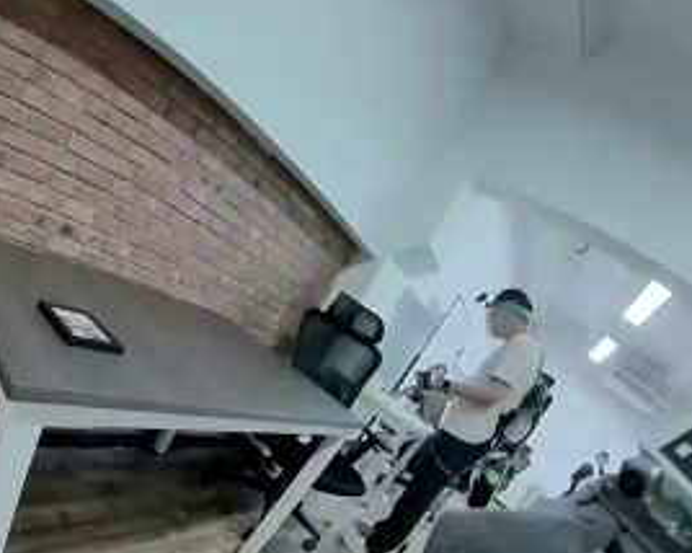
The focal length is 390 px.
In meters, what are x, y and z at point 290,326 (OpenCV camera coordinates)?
(-0.313, 0.281, 2.266)

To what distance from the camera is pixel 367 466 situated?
2.56 meters

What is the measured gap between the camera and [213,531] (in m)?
1.37

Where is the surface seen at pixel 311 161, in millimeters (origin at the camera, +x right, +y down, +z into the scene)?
(-129, -469, 1680)

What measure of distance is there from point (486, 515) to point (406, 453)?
231.4 centimetres

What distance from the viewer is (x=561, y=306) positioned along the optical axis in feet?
15.91

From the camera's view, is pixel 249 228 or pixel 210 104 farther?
pixel 249 228

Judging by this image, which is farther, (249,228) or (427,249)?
(427,249)

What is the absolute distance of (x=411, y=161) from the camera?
7.416 feet

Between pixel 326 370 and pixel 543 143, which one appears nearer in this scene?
pixel 326 370

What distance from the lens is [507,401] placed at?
204.2 cm

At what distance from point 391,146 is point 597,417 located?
438.5 centimetres

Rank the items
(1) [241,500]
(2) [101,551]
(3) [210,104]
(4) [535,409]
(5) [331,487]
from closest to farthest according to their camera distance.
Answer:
1. (2) [101,551]
2. (3) [210,104]
3. (5) [331,487]
4. (1) [241,500]
5. (4) [535,409]

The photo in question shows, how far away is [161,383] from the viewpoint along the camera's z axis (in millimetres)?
606

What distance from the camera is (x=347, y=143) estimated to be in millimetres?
1809

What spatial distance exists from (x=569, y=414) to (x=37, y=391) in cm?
555.1

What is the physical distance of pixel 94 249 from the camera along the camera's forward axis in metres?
1.17

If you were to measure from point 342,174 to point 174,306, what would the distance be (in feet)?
3.17

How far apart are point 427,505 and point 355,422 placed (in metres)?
1.14

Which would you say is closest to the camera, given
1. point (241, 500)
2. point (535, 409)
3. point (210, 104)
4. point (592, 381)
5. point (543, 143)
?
point (210, 104)

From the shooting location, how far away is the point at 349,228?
2.15 metres

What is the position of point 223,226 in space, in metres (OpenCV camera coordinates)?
(-0.486, -0.222, 1.611)

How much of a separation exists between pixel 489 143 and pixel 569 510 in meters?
2.60
